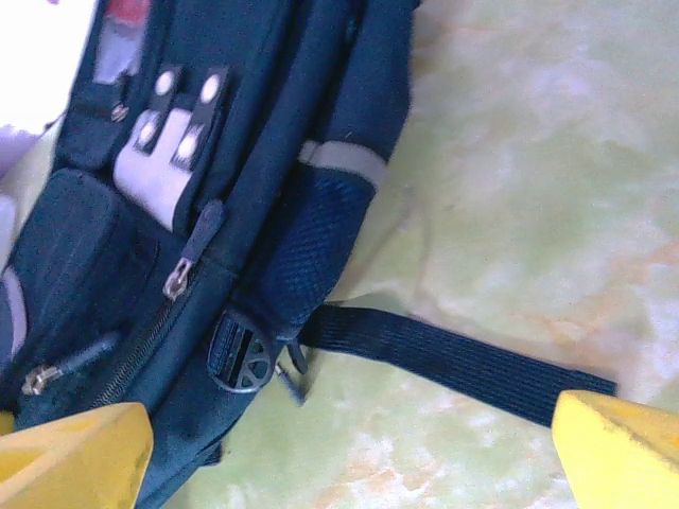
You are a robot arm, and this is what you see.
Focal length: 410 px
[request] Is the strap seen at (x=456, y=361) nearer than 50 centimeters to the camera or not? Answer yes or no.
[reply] Yes.
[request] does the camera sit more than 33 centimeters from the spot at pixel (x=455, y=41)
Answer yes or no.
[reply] No.
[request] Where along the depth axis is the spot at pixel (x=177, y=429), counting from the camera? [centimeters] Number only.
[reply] 18.8
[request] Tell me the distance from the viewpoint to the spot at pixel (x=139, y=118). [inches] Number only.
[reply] 10.5
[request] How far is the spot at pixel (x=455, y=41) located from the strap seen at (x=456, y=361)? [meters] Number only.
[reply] 0.165
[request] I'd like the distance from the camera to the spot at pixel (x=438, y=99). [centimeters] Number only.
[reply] 21.7
